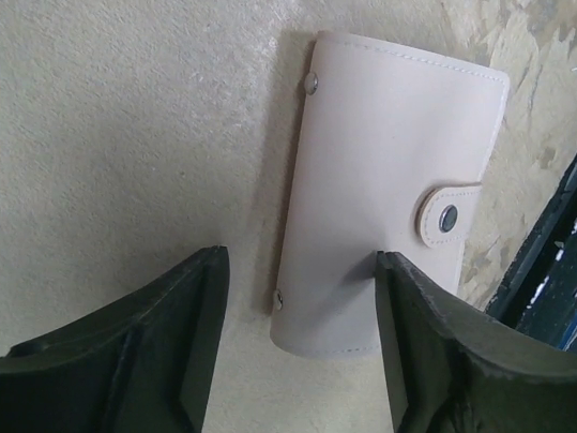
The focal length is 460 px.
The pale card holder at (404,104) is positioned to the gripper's right.
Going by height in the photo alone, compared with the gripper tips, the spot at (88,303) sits lower.
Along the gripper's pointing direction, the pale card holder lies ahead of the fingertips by 3 centimetres.
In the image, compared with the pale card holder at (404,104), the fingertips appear lower.
